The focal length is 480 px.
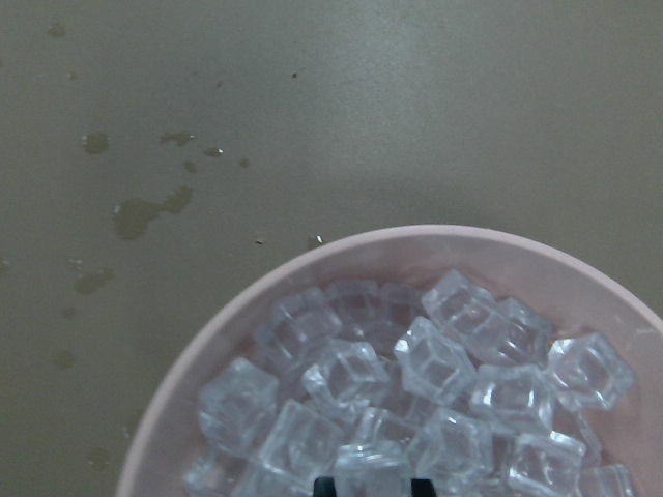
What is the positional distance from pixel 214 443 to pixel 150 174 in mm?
145

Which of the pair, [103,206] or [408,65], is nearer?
[103,206]

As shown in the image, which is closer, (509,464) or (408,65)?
(509,464)

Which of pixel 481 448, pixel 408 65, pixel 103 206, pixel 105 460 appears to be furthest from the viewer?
pixel 408 65

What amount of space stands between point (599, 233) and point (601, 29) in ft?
0.409

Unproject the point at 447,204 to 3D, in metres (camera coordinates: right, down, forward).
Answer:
(0.062, -0.023, 0.260)

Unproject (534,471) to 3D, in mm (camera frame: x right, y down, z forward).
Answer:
(75, 84, 179)

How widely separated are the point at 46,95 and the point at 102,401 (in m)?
0.164

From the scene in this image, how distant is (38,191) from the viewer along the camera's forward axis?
24.8 cm

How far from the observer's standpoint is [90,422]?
0.758 feet

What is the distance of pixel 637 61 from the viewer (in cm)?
28.2

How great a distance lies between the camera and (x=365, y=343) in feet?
0.620

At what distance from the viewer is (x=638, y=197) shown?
10.54 inches

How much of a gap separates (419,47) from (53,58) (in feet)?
0.665

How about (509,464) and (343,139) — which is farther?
(343,139)

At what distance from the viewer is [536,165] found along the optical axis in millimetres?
267

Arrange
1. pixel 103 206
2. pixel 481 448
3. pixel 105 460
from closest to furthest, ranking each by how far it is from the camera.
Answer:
pixel 481 448 → pixel 105 460 → pixel 103 206

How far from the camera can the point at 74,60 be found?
0.261 meters

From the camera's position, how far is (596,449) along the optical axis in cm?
18.4

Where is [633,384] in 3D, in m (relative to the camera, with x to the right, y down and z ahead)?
(0.113, 0.052, 0.179)

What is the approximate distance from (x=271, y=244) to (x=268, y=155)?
0.049m

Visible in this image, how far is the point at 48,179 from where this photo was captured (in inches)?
9.82

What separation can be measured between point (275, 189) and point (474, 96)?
0.125 m
